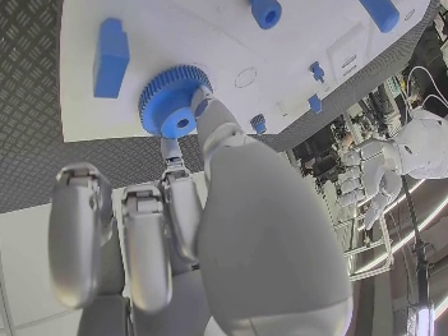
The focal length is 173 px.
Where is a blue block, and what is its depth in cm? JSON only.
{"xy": [111, 58], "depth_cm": 5.4}
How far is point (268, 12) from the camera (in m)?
0.063
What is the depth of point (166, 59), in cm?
9.7
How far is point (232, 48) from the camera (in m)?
0.113
